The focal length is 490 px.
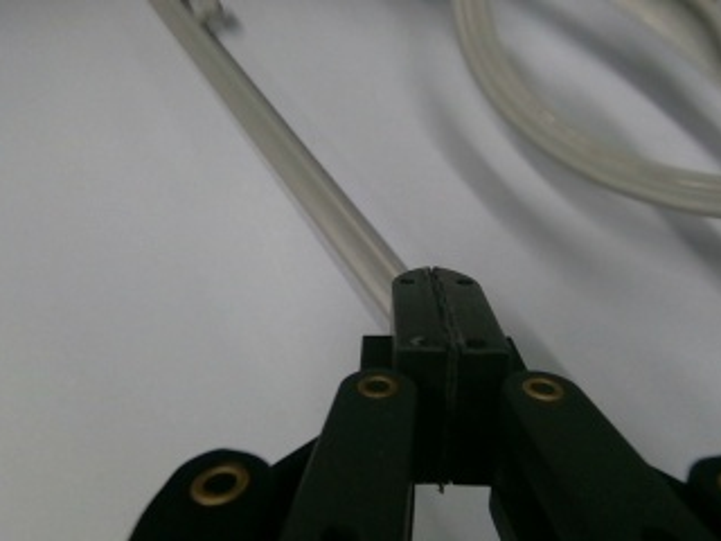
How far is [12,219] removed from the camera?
194mm

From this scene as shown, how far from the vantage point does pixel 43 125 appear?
210 mm

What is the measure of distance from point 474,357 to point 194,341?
0.378ft

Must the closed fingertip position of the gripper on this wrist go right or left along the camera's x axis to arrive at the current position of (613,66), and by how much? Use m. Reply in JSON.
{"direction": "right", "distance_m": 0.074}

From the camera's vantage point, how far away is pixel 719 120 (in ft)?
0.486

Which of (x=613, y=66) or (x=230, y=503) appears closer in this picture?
(x=230, y=503)

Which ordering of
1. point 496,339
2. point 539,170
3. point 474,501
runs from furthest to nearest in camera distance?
point 539,170, point 474,501, point 496,339

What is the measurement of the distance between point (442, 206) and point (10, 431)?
157 millimetres

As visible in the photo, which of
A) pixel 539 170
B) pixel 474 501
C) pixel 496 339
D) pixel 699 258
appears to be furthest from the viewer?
pixel 539 170

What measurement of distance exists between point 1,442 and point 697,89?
0.830 ft

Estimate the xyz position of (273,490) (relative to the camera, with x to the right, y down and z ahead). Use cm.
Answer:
(-1.0, 2.5, 5.7)

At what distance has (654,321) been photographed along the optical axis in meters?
0.122

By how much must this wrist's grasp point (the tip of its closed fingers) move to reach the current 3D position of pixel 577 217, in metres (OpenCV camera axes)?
(0.054, -0.023, 0.037)

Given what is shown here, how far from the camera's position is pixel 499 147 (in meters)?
0.166

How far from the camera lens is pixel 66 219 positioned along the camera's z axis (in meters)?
0.190

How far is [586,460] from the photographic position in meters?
0.055

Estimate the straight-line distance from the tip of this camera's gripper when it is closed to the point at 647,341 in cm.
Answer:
5.9

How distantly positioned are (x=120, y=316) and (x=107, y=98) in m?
0.100

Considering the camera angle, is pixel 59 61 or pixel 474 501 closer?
pixel 474 501

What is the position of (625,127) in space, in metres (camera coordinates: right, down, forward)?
(0.088, -0.047, 0.158)

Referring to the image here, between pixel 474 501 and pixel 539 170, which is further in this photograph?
pixel 539 170

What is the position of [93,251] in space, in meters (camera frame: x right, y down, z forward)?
(-0.097, -0.007, 0.183)

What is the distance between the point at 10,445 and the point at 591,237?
19.2cm

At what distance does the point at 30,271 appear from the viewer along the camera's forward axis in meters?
0.184

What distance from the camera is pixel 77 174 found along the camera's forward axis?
19.7 centimetres

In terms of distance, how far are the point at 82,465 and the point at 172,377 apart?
3.7 cm

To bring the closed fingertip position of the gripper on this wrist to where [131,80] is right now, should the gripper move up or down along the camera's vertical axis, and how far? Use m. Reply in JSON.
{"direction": "up", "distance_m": 0.087}
